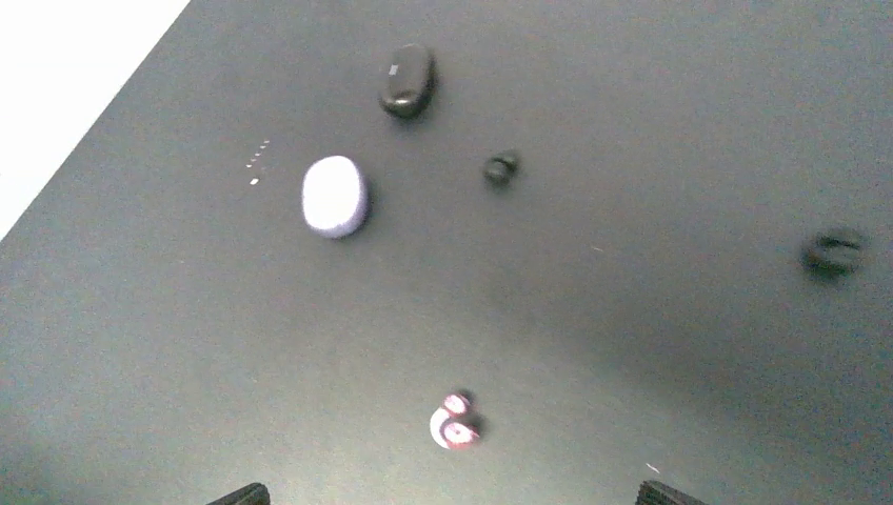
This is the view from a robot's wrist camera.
Taking depth into account, the lavender case located at [336, 196] and the purple-and-white earbud located at [455, 427] are 17.5 cm apart.
The camera sees the purple-and-white earbud at a depth of 24.8 cm.
The lavender case is approximately 5.1 cm in width.
The lavender case appears at a camera distance of 32.3 cm.
